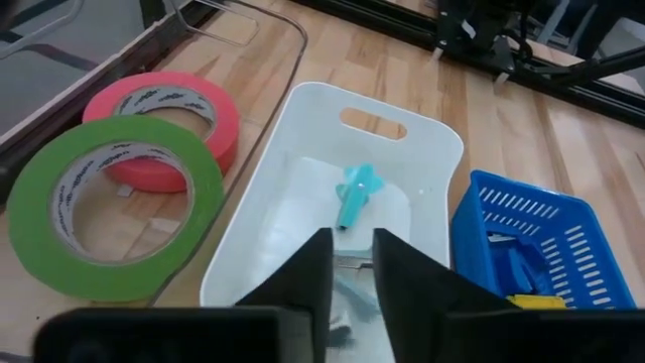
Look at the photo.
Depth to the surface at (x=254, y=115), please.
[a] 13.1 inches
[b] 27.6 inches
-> a
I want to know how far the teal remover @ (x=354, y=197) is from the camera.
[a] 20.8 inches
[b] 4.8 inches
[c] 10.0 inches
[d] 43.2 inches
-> c
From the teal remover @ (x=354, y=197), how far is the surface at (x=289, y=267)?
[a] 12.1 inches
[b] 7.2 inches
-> b
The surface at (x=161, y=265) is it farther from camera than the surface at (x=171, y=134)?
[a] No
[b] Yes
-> a
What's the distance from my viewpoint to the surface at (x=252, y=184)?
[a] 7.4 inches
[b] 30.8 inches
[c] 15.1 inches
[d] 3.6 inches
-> a
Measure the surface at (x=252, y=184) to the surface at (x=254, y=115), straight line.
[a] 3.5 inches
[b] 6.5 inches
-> b
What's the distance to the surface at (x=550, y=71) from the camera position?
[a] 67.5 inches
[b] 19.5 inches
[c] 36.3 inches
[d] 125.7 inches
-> b
